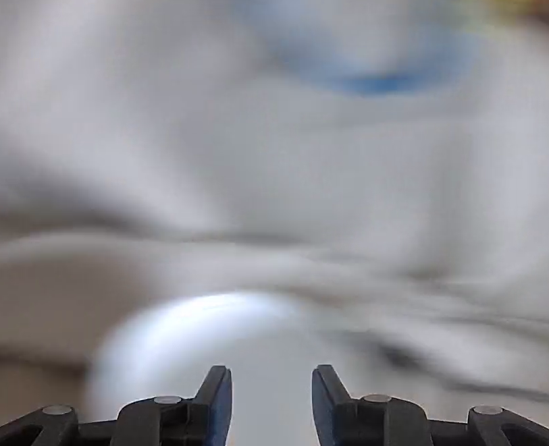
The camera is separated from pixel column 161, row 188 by 15 inches.
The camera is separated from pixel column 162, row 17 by 13 inches.
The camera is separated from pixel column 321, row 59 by 14 inches.
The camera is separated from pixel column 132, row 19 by 13 inches.
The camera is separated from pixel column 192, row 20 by 13 inches.
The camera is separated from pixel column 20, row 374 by 12 inches.
